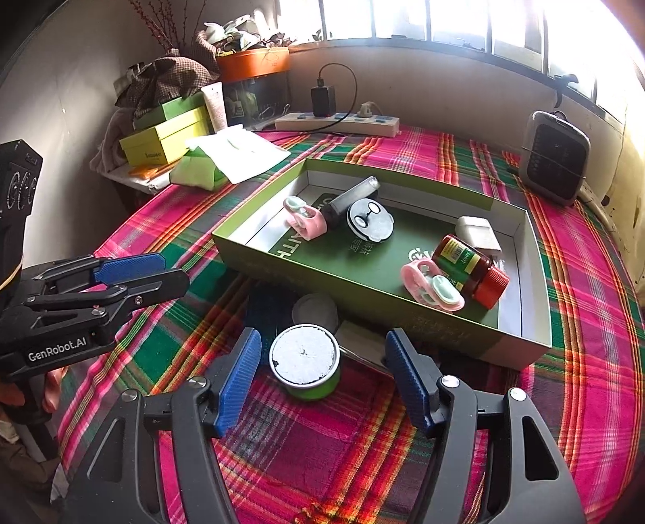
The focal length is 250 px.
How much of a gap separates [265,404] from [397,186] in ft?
0.726

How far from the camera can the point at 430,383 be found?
0.237 feet

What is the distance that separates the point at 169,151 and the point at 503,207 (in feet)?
2.004

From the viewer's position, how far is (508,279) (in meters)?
0.132

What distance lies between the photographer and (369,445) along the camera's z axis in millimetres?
106

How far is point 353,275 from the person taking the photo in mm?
183

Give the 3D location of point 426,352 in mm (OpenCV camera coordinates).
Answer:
(65, 50, 137)

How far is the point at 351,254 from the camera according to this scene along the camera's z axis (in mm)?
198

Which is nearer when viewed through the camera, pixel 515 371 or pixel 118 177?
pixel 515 371

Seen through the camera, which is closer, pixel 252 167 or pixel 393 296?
pixel 393 296

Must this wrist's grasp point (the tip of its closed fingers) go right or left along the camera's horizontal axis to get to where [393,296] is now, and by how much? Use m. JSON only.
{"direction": "right", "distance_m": 0.037}

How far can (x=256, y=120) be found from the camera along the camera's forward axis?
1.849 ft

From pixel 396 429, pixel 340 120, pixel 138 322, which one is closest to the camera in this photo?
pixel 396 429

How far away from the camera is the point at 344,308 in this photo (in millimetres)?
155

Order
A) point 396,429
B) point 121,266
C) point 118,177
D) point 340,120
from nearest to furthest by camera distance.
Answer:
point 396,429 → point 121,266 → point 340,120 → point 118,177

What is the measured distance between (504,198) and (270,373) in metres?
0.336

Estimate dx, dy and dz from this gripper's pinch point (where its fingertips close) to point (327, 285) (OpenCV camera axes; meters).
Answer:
(0.003, -0.028, 0.017)

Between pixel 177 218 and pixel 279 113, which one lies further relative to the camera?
pixel 279 113

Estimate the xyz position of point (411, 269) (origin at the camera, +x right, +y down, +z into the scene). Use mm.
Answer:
(59, -1, 155)

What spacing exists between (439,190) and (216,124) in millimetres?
544

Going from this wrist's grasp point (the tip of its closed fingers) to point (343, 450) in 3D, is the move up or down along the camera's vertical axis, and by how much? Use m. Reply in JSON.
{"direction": "down", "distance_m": 0.058}

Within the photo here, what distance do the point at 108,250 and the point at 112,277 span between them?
0.609ft

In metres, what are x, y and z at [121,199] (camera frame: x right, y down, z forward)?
(-0.865, -0.309, 0.786)

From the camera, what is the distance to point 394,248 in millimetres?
199

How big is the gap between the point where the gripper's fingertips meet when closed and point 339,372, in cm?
2.0

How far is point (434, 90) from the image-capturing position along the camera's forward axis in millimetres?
411

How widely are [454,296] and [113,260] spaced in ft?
0.765
